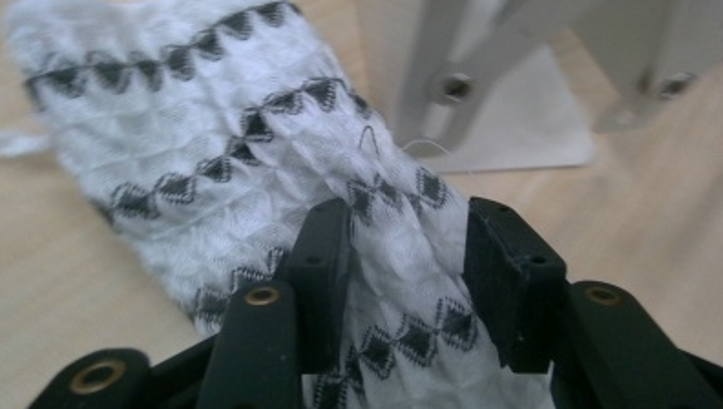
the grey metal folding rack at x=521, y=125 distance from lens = 15.7 cm
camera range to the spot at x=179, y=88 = 12.1 cm
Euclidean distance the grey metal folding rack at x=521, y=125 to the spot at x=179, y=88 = 12.4 cm
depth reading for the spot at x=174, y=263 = 9.6 cm
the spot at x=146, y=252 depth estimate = 9.9 cm
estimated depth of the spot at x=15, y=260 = 11.6 cm
